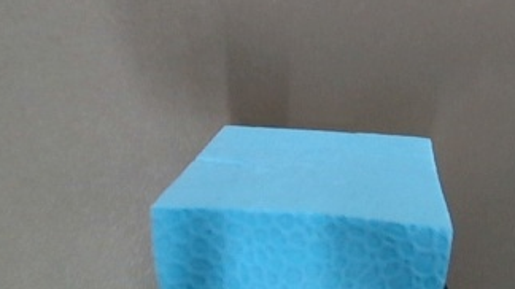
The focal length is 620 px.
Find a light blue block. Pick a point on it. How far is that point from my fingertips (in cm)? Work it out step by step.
Where the fingertips would meet: at (308, 286), depth: about 16.4 cm
Light blue block: at (304, 242), depth: about 12.2 cm
Ahead = object depth - fingertip depth = 12.2 - 16.4 = -4.2 cm
Right of the fingertips: about 0.2 cm
Down from the fingertips: about -2.4 cm
Total distance = sqrt(ahead^2 + right^2 + down^2) = sqrt((-4.2)^2 + 0.2^2 + (-2.4)^2) = 4.8 cm
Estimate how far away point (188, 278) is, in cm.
12.3
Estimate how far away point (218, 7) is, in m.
0.190
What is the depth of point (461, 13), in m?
0.201
